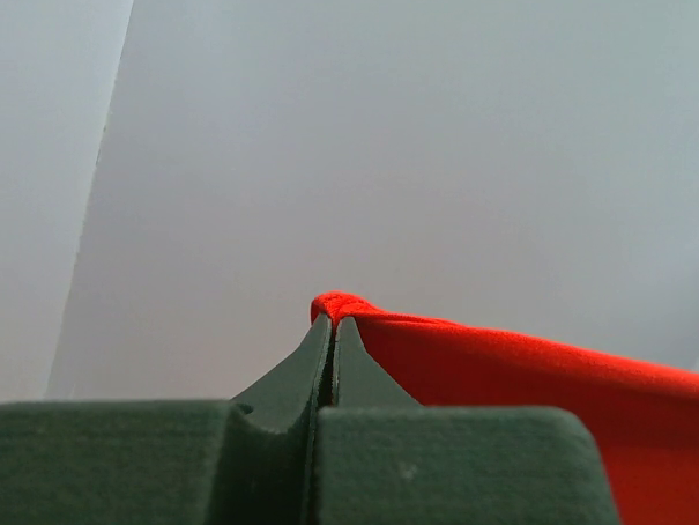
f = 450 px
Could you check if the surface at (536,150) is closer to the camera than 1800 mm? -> Yes.
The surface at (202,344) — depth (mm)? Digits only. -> 795
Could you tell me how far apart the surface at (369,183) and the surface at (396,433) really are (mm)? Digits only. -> 736
